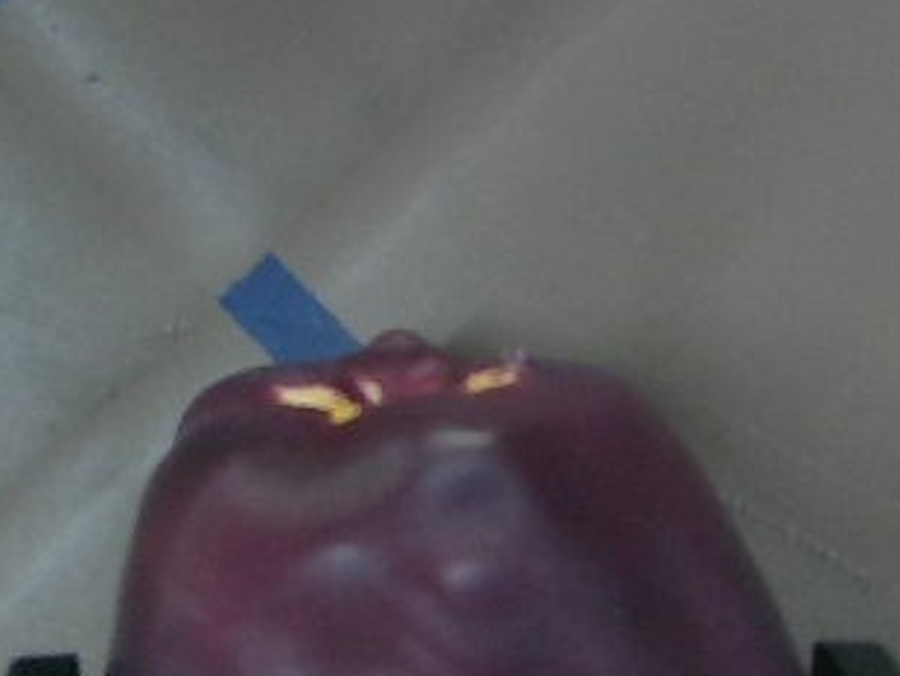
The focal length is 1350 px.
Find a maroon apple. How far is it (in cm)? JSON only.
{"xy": [455, 645], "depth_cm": 13.5}
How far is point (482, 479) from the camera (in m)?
0.144
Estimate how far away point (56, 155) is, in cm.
18.6
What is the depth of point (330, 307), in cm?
18.1
